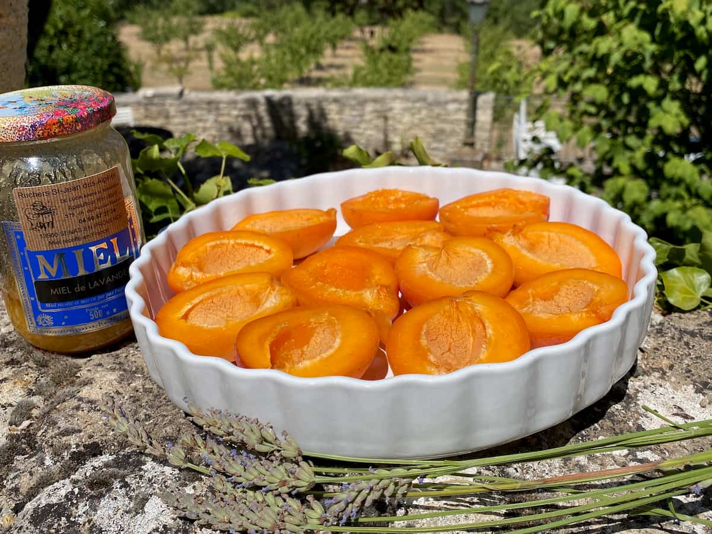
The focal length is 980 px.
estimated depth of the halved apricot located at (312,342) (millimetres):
460
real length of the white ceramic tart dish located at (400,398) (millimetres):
227
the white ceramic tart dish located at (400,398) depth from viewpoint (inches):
17
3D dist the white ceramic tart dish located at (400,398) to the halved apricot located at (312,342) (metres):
0.06
